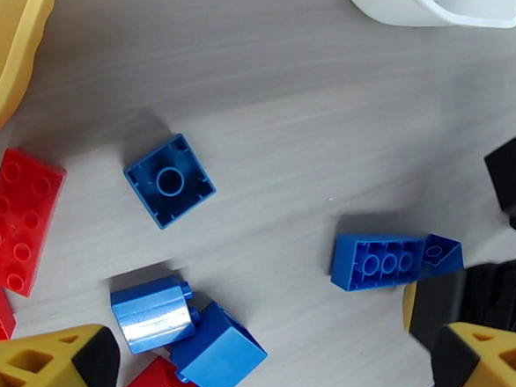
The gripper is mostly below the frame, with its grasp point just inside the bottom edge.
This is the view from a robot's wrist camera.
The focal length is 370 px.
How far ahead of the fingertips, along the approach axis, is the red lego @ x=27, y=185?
0.063 m
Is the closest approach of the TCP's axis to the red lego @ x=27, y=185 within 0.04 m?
no
